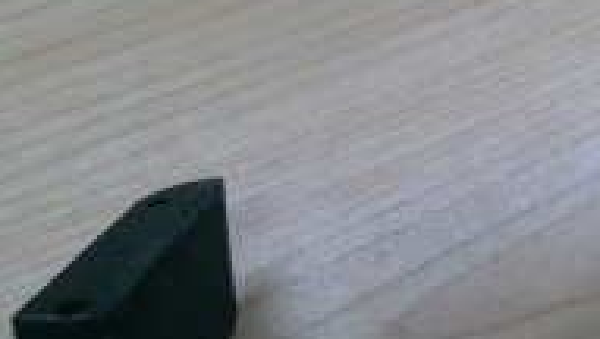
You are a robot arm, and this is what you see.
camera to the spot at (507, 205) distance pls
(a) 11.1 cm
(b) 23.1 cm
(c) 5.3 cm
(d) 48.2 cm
a
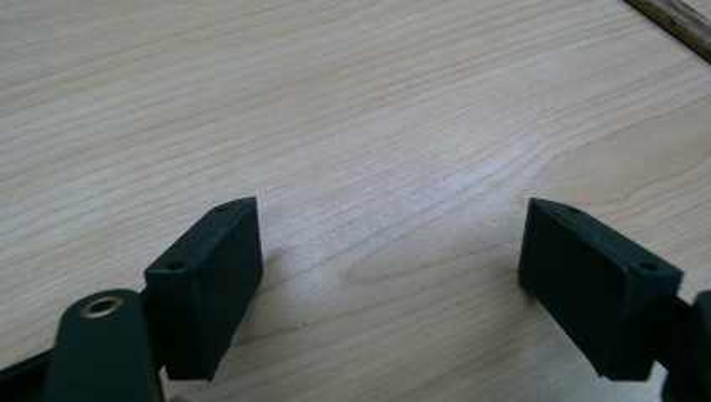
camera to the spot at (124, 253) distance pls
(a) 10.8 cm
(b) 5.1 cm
a
